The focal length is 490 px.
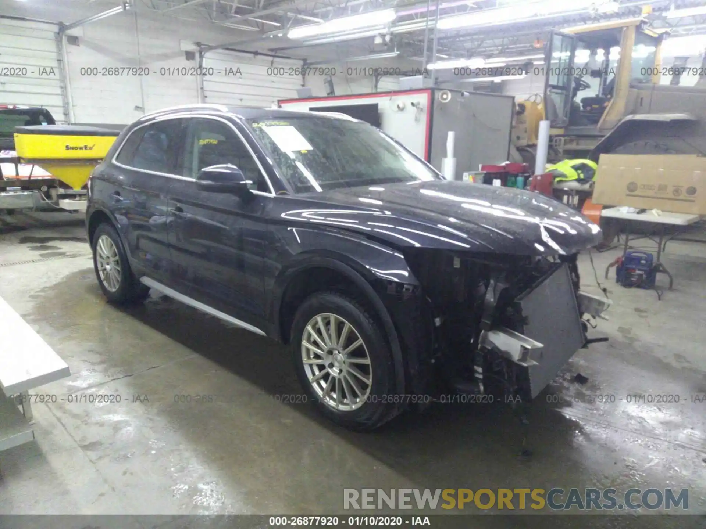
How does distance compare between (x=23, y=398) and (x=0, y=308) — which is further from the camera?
(x=0, y=308)

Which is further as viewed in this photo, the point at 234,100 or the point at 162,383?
the point at 234,100

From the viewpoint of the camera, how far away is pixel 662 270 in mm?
5078

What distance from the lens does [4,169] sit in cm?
790

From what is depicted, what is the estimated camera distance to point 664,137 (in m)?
6.73

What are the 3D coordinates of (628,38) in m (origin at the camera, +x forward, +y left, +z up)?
(7.56, -4.28, 3.52)

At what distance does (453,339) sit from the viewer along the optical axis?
7.41ft

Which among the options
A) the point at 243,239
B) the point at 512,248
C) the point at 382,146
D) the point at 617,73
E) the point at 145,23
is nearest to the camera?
the point at 512,248

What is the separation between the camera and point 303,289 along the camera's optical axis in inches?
101

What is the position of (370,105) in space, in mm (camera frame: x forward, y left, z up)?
(7324, -257, 2388)

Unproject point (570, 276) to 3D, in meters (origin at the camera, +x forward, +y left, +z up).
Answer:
(2.59, -1.15, -0.06)

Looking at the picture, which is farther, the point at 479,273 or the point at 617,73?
the point at 617,73

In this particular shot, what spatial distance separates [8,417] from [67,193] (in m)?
6.02

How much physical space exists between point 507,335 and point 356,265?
2.39 ft

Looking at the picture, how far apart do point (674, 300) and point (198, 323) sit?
14.4 ft

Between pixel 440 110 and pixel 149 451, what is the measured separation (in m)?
5.52

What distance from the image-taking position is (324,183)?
2707mm

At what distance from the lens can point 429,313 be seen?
2.16 m

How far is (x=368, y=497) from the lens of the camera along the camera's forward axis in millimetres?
2088

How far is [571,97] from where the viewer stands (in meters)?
8.50

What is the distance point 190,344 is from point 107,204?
52.7 inches

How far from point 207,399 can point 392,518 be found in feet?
4.34

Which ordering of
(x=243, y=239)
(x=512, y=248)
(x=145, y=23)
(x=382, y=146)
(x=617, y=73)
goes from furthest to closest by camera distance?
(x=145, y=23), (x=617, y=73), (x=382, y=146), (x=243, y=239), (x=512, y=248)
